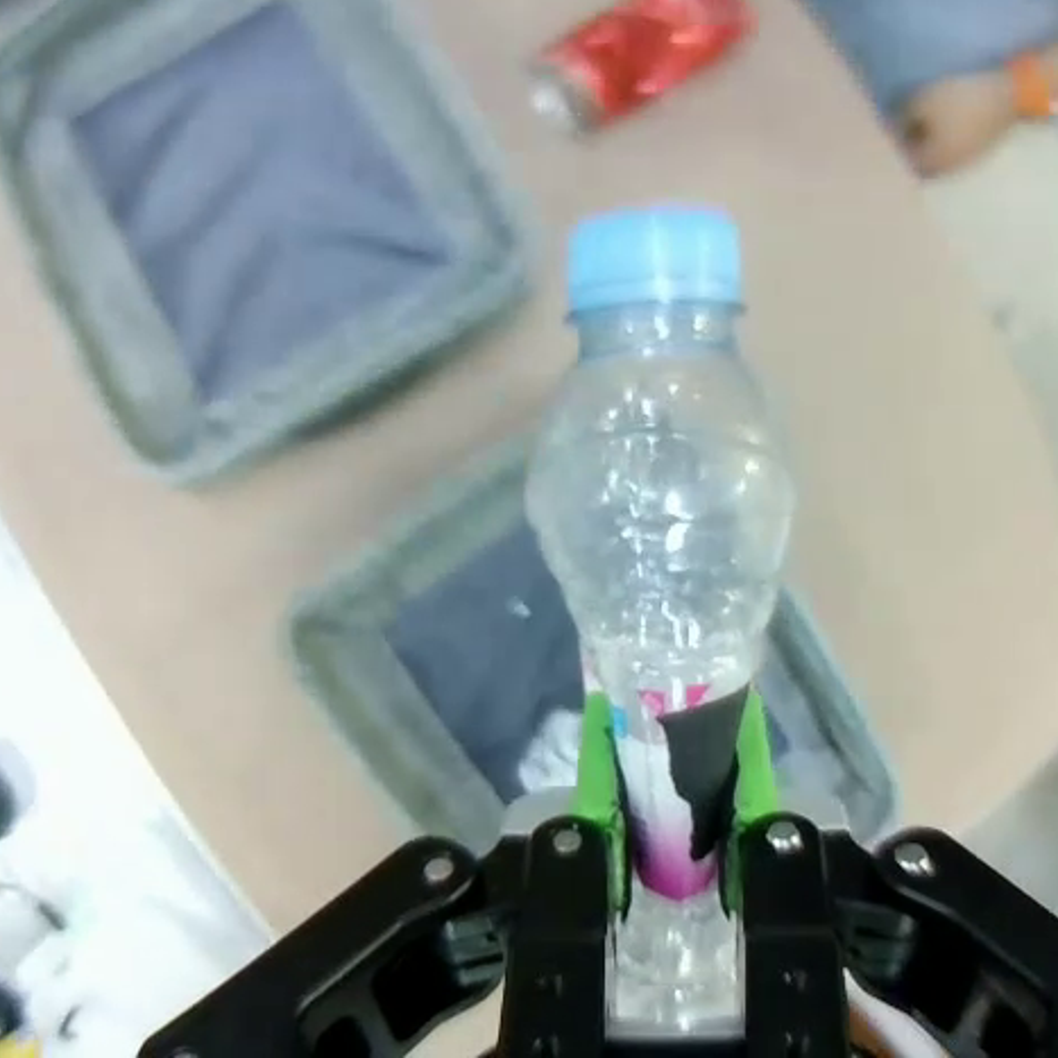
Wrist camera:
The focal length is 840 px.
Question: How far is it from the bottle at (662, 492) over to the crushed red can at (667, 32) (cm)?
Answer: 38.7

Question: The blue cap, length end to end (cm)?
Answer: 3.0

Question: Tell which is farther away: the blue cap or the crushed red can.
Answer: crushed red can

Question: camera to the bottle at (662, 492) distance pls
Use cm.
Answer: 13.1

